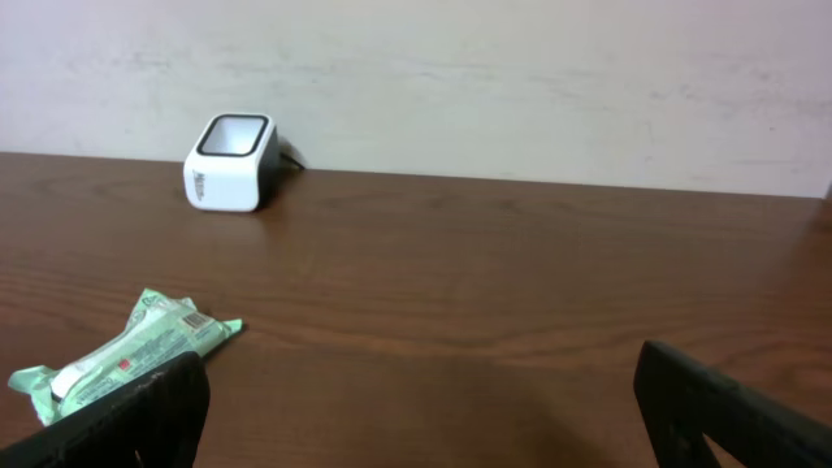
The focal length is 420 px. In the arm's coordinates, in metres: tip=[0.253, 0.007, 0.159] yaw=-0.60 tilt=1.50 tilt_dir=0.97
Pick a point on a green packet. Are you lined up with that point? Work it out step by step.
Green packet: at (169, 330)
Where the gripper would land if it went straight down: below the image
Error right in the image ≈ -0.169 m
Error up in the image ≈ 0.157 m
Image right, in the arm's axes = (cos(yaw), sin(yaw)) = (cos(-0.60), sin(-0.60)) = (0.825, -0.565)
Image up, in the arm's axes = (-sin(yaw), cos(yaw)) = (0.565, 0.825)
Move = error right · image right + error up · image up = -0.169 · (0.825, -0.565) + 0.157 · (0.565, 0.825) = (-0.051, 0.225) m
Target = tip + move = (0.253, 0.007) + (-0.051, 0.225) = (0.202, 0.232) m
Distance to move = √((-0.051)² + 0.225²) = 0.231 m
Lined up (within 0.02 m)? 0.231 ≥ 0.02, so no
